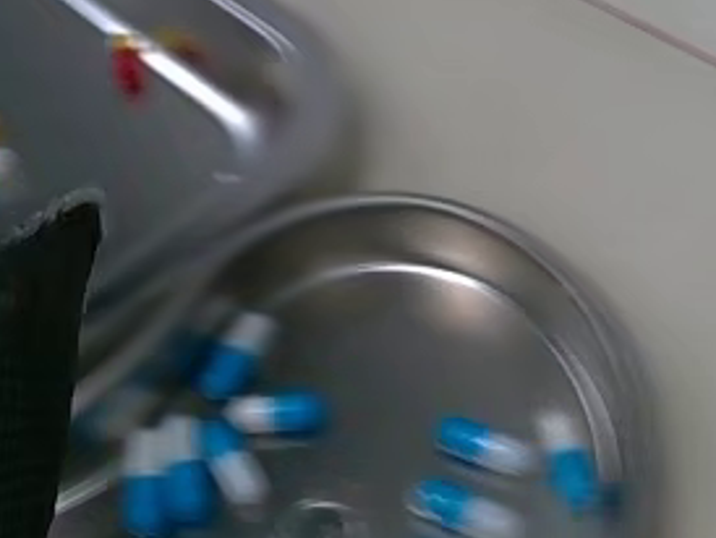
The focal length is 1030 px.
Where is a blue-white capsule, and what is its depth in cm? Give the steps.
Location: (296, 413)
Edges: (226, 413), (327, 413)
Size in pixels = 327 - 226 = 101 px
Real size ≈ 2.2 cm
Distance from the camera = focal length · real size / size in pixels = 1030 · 2.2 / 101 = 22.4 cm
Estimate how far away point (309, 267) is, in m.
0.24
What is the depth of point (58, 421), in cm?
8.6
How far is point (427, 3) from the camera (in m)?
0.31
